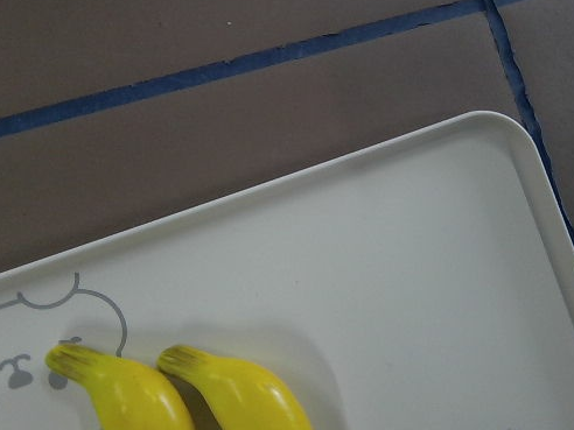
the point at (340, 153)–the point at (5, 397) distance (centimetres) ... 21.6
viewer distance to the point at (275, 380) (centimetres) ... 27.3
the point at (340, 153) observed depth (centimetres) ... 31.2
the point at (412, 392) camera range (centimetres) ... 30.6
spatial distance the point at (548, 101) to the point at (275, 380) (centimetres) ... 23.4
